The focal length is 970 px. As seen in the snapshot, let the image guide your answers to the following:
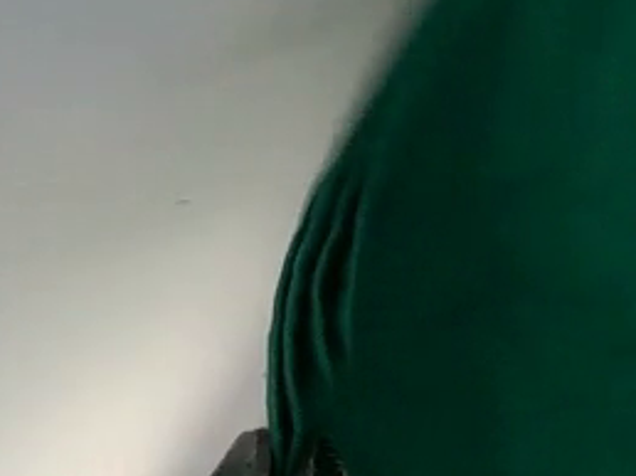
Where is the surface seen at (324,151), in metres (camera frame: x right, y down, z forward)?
(0.002, -0.021, 0.252)

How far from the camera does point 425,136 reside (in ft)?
0.723

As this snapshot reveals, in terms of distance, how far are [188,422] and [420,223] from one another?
0.148 m

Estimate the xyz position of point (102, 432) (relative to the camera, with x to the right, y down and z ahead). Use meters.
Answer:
(-0.066, 0.060, 0.295)

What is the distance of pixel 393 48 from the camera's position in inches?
8.99

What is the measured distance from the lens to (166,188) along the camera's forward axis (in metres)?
0.222

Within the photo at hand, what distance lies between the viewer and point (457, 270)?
221mm

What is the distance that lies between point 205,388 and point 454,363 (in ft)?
0.396

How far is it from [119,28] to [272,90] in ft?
0.162

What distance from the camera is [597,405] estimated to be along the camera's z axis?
8.95 inches

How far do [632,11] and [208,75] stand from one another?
9.0 cm

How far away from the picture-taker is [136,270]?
240 millimetres

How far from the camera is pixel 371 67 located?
0.238 m

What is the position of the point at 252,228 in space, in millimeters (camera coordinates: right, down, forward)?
(-17, -2, 259)

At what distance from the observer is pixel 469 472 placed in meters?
0.219

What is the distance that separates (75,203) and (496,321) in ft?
0.320

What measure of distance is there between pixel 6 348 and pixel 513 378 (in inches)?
4.72

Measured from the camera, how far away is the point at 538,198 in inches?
8.77
